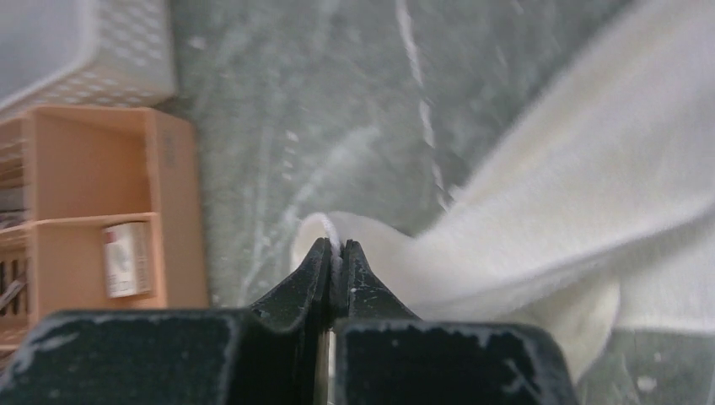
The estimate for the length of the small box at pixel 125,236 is 5.4 centimetres.
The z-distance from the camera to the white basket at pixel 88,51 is 24.2 centimetres.
